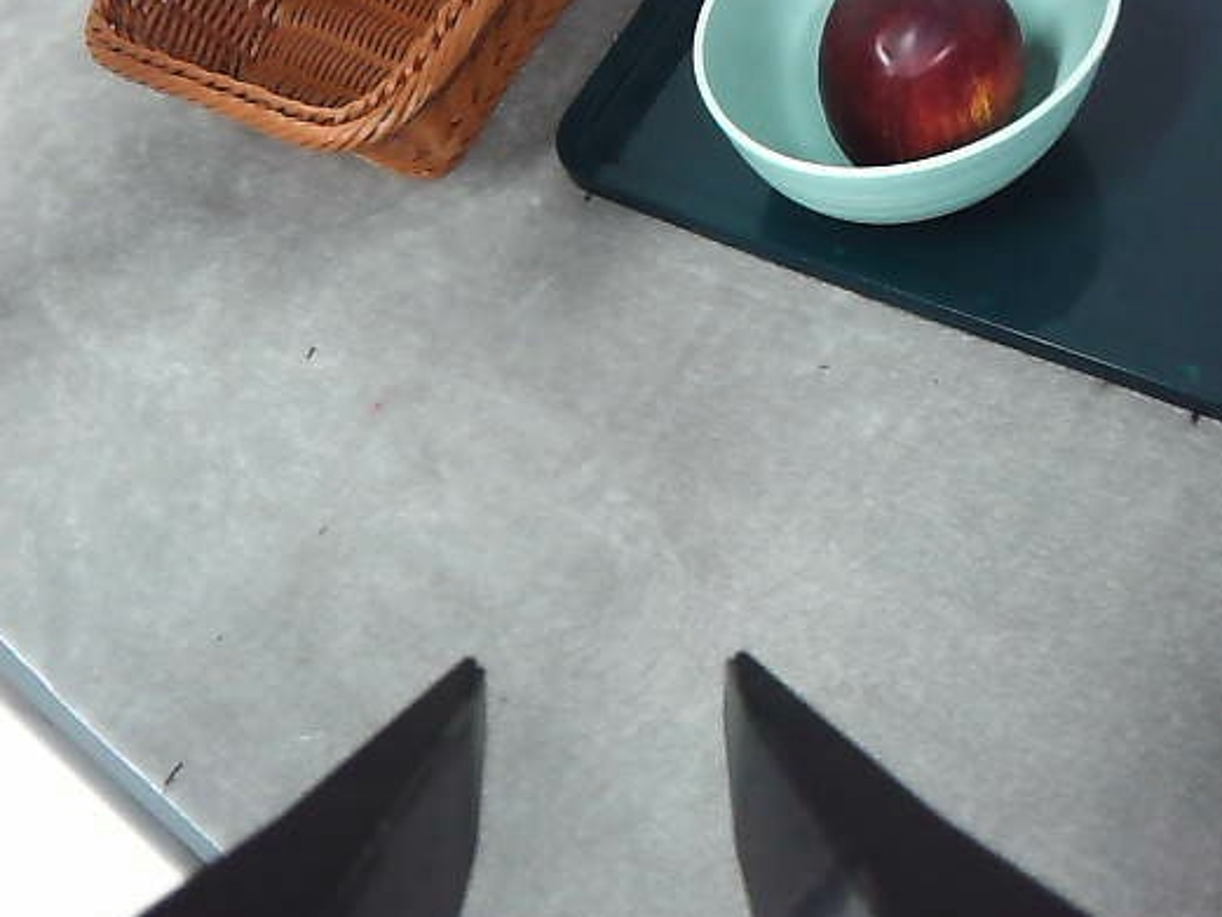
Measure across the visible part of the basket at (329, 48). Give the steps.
Real size ≈ 19.1 cm
Edges: (87, 26), (547, 26)
Size in the image = 547 - 87 = 460 px
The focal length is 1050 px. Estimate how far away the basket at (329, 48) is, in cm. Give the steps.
Depth = focal length × real size / size in the image = 1050 × 19.1 / 460 = 43.6 cm
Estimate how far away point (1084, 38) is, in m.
0.300
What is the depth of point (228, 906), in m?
0.074
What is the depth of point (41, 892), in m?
0.348
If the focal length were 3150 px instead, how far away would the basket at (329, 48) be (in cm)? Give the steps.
Depth = focal length × real size / size in the image = 3150 × 19.1 / 460 = 130.8 cm
